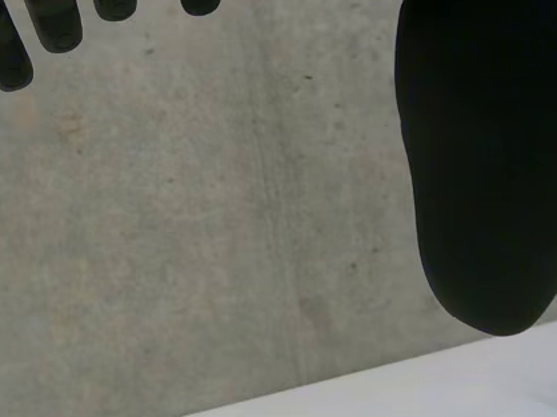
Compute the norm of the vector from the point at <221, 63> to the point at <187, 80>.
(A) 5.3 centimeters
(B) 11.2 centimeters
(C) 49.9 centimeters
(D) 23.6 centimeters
A
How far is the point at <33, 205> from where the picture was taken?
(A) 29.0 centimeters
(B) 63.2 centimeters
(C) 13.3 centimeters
B
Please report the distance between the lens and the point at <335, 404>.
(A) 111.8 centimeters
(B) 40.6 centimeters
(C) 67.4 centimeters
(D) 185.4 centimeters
C
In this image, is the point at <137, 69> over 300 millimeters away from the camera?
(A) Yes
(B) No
A
